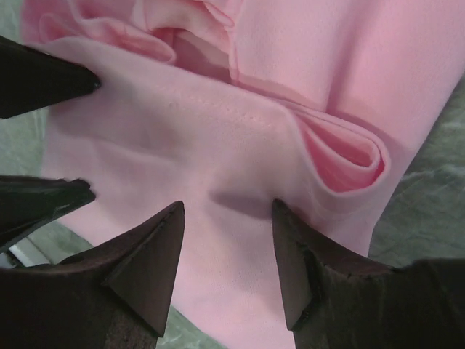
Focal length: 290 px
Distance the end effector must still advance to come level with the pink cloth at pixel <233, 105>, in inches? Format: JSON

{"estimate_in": 0.8}

